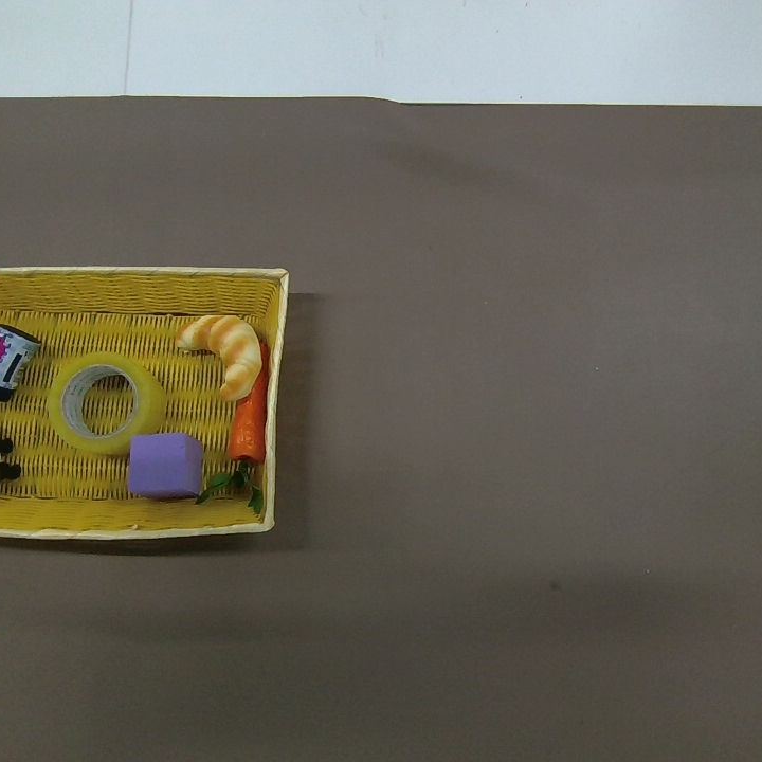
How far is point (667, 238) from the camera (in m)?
0.907
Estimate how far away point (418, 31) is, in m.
0.949
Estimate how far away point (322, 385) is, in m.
0.885
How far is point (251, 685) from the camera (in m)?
0.825
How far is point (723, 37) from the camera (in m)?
0.957
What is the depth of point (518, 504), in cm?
86.1
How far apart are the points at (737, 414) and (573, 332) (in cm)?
22.1
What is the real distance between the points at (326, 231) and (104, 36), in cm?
39.3
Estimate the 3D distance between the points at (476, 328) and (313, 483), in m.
0.271
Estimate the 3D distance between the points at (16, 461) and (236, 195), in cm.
41.1
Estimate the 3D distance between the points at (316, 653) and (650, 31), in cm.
89.2
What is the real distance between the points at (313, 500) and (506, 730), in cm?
34.3
